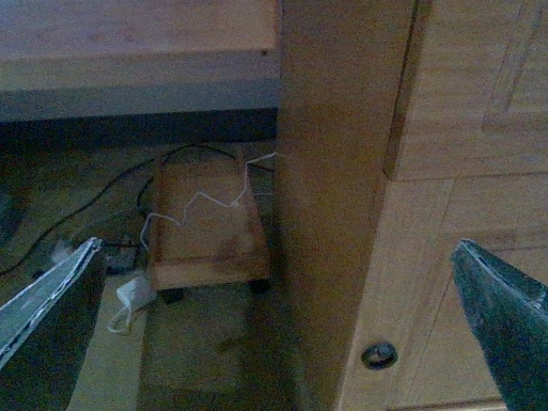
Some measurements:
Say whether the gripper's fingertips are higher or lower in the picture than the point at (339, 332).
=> The gripper's fingertips are higher in the picture.
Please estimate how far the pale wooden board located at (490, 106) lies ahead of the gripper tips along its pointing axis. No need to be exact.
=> 8 inches along the approach axis.
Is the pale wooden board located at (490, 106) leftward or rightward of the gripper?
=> Pretty sure it's right.
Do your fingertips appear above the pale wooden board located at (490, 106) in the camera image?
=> No.
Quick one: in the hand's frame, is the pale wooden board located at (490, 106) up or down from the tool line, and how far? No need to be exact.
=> It's 2 inches down.
